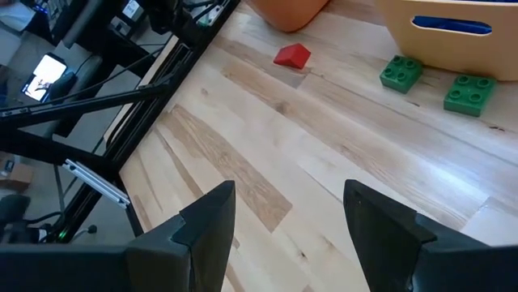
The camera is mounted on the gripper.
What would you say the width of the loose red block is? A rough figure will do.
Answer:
Approximately 4 centimetres.
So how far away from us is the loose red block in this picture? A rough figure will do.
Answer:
Somewhere near 41 centimetres.
